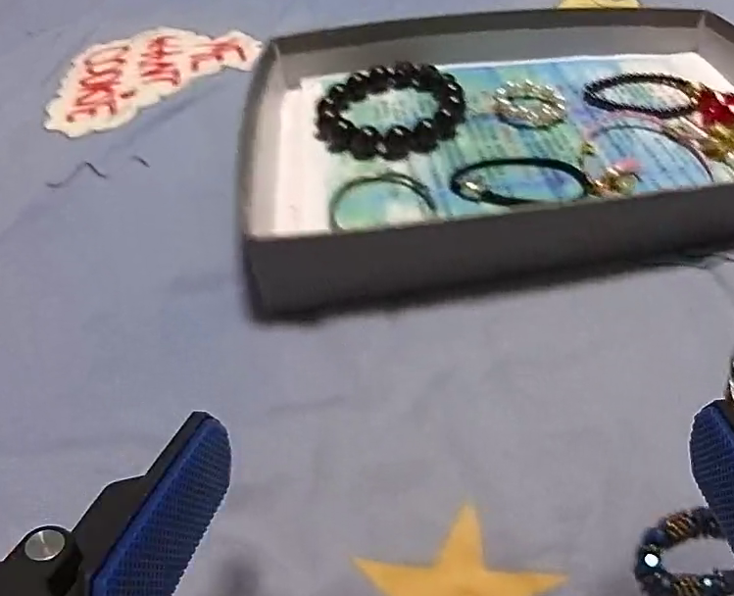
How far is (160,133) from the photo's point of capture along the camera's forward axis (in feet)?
1.04

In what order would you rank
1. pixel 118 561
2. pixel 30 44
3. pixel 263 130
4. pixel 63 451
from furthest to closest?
pixel 30 44
pixel 263 130
pixel 63 451
pixel 118 561

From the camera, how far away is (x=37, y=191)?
0.943 feet

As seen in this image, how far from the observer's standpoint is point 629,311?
20.3cm

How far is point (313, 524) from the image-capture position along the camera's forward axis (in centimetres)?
16.1

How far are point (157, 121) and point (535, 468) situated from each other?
281mm

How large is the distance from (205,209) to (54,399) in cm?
11.4

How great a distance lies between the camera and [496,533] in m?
0.15

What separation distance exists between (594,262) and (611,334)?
0.04 meters

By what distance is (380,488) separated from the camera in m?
0.17

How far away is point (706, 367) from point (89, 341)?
22.4 centimetres

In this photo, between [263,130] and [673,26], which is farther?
[673,26]

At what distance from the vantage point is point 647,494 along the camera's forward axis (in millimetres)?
154

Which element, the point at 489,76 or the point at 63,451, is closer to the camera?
the point at 63,451

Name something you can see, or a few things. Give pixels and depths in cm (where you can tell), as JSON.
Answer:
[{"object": "shallow grey tray", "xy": [562, 245], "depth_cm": 21.1}, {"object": "thin bangle", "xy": [380, 201]}, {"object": "small sparkly ring-shaped bracelet", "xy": [529, 103]}, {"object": "blue cartoon bedsheet", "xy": [72, 368], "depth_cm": 20.7}, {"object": "thin dark bead bracelet", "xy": [645, 93]}, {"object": "dark blue beaded bracelet", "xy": [679, 559]}]

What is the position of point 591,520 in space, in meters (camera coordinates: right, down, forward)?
(0.060, 0.063, 0.152)

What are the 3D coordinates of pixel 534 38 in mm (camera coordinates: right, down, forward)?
(102, -163, 344)

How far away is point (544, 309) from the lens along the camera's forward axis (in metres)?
0.21
